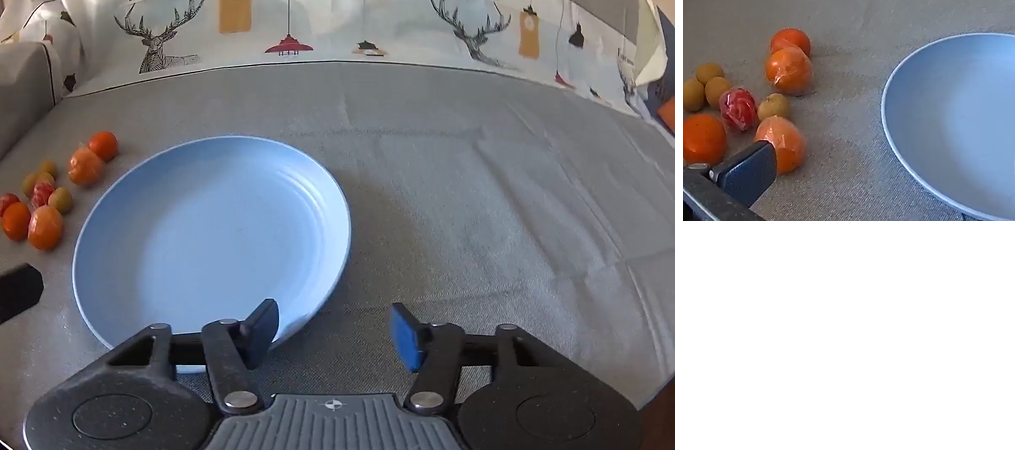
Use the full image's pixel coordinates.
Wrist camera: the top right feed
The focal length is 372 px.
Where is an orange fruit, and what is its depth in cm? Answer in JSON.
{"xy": [782, 140], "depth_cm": 22.9}
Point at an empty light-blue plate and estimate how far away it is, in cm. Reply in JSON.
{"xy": [959, 83], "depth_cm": 30.6}
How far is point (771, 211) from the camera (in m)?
0.215
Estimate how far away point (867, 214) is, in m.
0.217
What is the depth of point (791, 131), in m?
0.236
